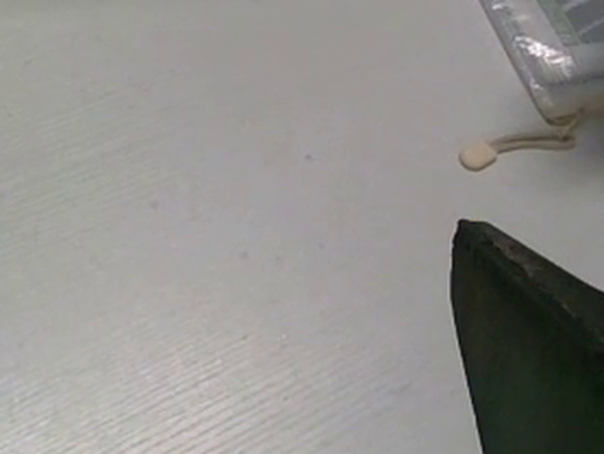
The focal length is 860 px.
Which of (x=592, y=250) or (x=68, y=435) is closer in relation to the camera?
(x=68, y=435)

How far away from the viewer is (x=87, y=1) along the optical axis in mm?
500

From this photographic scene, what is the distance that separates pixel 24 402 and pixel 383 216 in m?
0.204

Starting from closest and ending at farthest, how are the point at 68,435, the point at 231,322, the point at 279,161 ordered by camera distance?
the point at 68,435
the point at 231,322
the point at 279,161

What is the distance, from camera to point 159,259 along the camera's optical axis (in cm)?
43.2

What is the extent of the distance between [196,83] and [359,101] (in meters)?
0.095

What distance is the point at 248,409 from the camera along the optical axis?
1.329 feet

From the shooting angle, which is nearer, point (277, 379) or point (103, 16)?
point (277, 379)

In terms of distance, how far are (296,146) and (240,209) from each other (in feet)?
0.169

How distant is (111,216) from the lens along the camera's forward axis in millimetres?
438

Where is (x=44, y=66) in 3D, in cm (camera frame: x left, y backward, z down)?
(14.8, -47.4, -9.2)

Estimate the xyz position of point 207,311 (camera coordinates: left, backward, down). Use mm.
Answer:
(47, -423, 41)

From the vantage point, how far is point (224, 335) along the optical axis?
1.376 feet

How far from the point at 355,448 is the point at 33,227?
7.53 inches

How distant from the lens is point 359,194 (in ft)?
1.532

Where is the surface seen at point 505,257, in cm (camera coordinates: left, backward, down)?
(-2.9, -12.5, 0.4)

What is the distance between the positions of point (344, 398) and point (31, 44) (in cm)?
26.5

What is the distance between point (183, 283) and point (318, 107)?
5.24 inches

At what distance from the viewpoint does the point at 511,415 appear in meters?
0.121

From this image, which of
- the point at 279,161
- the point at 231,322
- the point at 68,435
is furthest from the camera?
the point at 279,161

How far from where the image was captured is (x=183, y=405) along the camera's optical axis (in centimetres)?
40.1

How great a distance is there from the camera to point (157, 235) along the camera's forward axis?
437 mm
